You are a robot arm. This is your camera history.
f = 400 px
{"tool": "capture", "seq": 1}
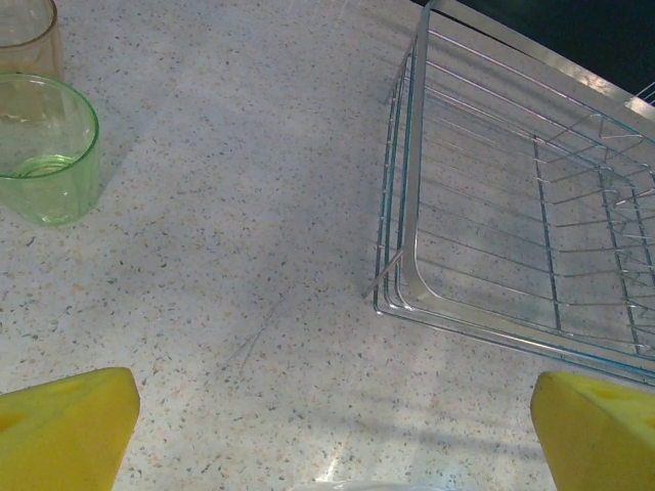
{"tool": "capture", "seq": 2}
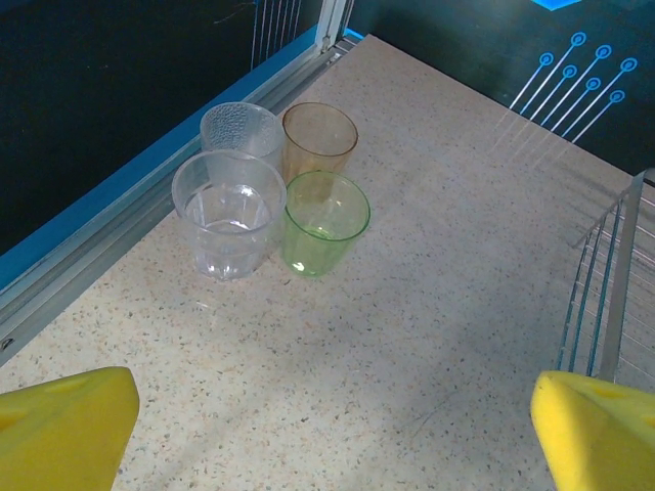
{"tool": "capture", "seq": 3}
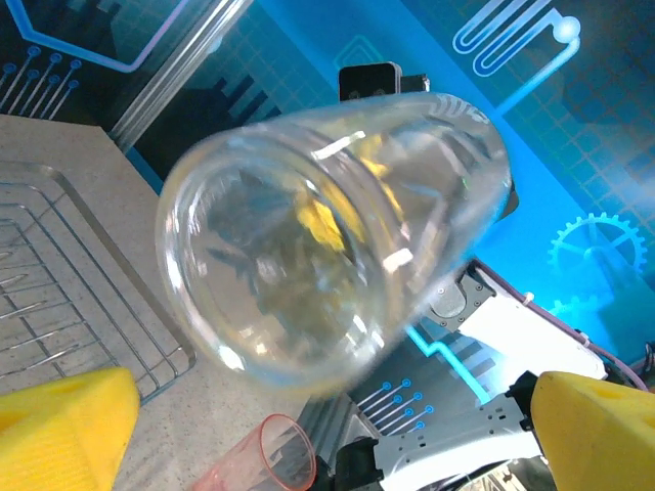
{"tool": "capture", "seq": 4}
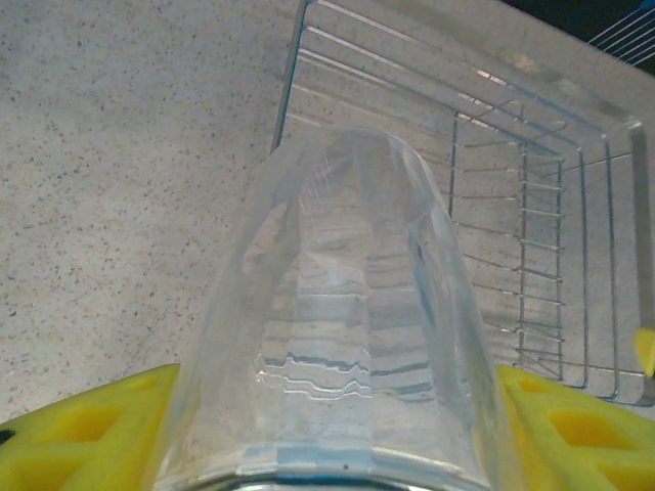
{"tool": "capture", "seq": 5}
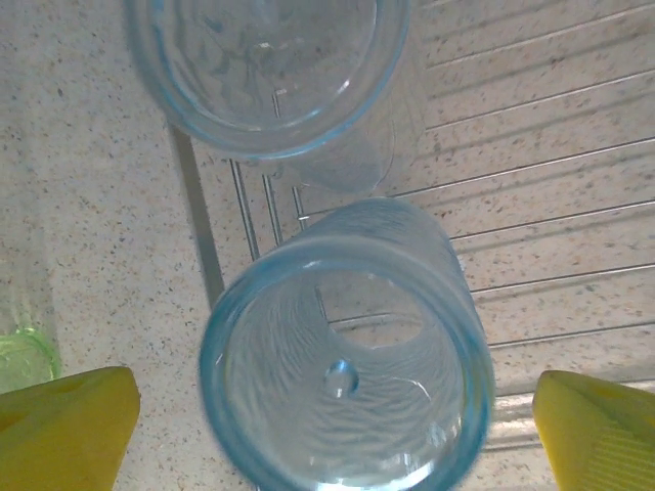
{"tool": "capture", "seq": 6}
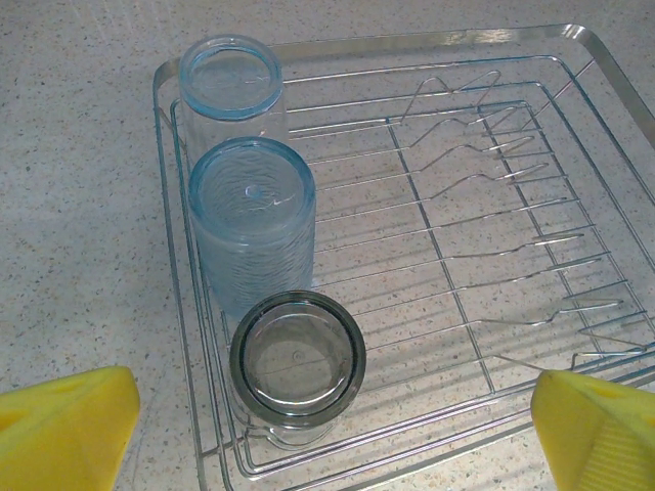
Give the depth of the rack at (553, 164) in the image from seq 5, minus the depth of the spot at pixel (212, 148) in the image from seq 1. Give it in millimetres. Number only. -129
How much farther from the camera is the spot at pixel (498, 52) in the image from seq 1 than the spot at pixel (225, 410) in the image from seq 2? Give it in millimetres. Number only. 296
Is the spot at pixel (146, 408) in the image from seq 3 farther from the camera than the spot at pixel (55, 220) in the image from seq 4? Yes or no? yes
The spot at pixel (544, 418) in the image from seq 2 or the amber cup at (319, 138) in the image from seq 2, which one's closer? spot at pixel (544, 418) in the image from seq 2
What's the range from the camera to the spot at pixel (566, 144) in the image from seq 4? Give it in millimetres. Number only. 556
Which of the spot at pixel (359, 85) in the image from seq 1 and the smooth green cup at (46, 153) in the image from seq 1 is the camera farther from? spot at pixel (359, 85) in the image from seq 1
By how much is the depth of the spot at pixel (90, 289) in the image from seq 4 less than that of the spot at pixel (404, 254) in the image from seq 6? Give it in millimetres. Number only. 79
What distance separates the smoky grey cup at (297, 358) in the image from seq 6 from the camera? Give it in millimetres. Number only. 172
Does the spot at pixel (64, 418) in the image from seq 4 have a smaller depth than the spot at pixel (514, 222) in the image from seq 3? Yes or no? yes
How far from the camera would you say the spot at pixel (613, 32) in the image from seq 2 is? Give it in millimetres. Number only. 510
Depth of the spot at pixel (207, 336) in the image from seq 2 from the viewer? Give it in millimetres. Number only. 324
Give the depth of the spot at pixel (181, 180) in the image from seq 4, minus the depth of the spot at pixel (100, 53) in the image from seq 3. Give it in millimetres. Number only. -339
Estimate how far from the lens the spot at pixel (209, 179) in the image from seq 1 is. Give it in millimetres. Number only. 336
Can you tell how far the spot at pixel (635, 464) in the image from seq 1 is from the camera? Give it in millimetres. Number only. 63
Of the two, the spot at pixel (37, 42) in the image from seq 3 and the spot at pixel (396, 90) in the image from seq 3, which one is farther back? spot at pixel (37, 42) in the image from seq 3
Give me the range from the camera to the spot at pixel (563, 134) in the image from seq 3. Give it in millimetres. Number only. 682
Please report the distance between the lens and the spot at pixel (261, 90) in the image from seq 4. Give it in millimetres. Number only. 385
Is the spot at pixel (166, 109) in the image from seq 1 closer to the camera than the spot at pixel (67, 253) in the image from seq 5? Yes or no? no
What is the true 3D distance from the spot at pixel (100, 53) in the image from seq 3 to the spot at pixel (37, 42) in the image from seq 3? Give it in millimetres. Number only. 108
